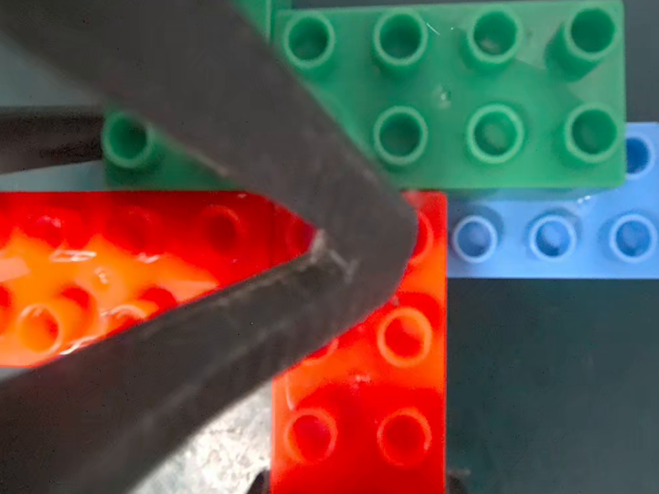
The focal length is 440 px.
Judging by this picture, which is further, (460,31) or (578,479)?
(578,479)

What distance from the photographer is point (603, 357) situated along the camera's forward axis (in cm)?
11.4

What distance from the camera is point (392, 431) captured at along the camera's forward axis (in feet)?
0.274

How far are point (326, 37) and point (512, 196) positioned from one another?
0.153 ft

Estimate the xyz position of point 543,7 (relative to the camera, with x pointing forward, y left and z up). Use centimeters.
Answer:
(8.0, -3.9, 4.1)

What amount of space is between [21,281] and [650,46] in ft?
0.536

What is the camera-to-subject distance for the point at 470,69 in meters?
0.082

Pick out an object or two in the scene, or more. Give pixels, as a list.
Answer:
- pinwheel [387, 215]

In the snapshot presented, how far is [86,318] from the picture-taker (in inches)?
3.74

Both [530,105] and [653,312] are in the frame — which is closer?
[530,105]

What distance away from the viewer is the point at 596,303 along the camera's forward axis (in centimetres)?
11.5

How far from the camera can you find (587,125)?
0.079 meters

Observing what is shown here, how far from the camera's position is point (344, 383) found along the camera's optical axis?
0.085 meters

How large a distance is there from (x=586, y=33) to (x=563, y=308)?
0.210ft

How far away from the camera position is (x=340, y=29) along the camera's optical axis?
85 millimetres

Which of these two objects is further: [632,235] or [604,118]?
[632,235]

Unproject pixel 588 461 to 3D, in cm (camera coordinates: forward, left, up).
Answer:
(11.4, -6.7, -5.2)
